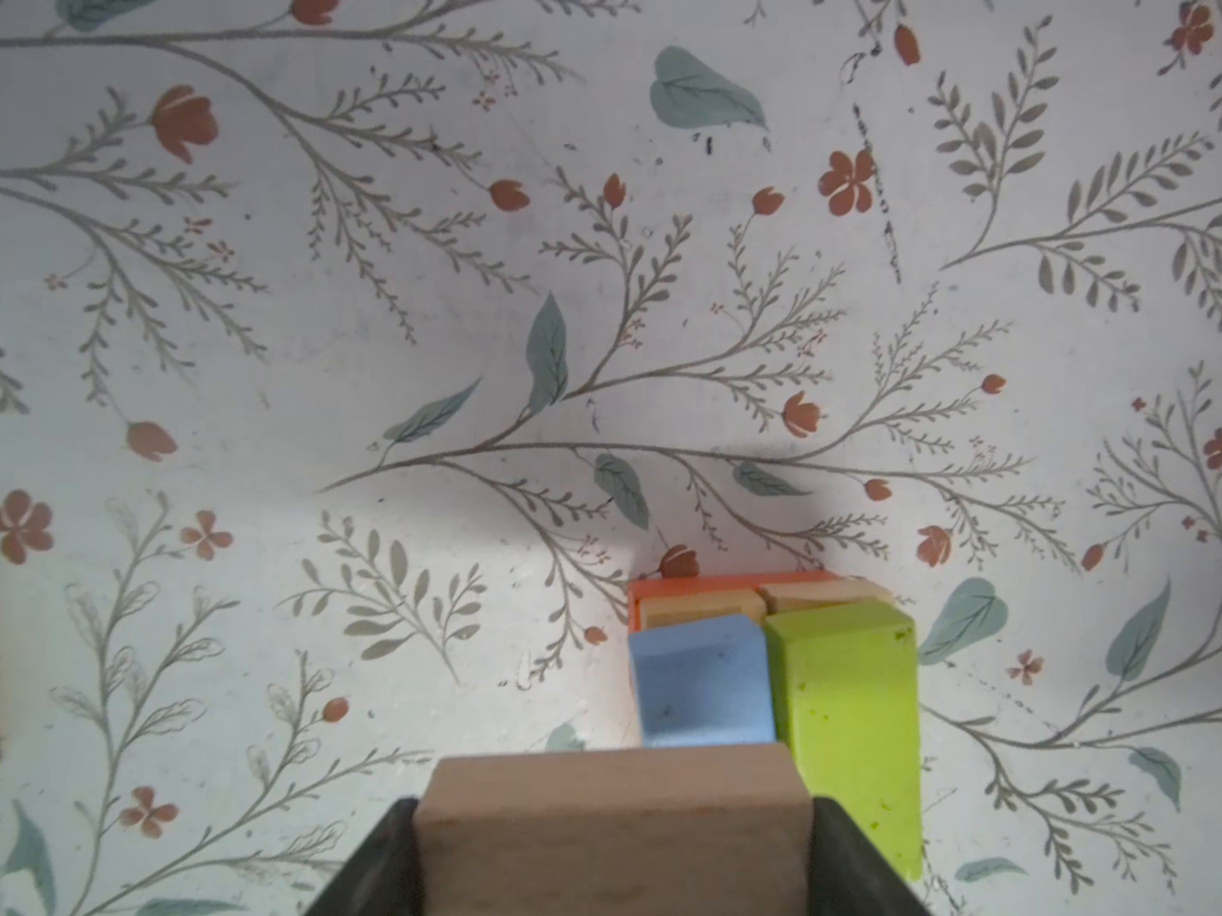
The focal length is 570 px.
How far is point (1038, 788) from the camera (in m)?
0.185
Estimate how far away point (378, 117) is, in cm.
14.6
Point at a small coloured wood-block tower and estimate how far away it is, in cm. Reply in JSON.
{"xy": [842, 650], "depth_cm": 12.5}
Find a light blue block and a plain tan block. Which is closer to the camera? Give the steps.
Light blue block: at (700, 665), depth ≈ 12.3 cm
Plain tan block: at (598, 863), depth ≈ 8.6 cm
Depths: 8.6 < 12.3
Closer to the camera: plain tan block
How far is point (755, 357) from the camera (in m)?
0.161
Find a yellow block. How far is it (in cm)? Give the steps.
Pixel: (666, 611)
Endpoints: (639, 611), (765, 606)
Size in pixels = √((765 − 639)² + (611 − 606)²) = 126 px
Real size ≈ 3.0 cm
Depth = focal length × real size ÷ size in pixels = 570 × 3.0 ÷ 126 = 13.6 cm
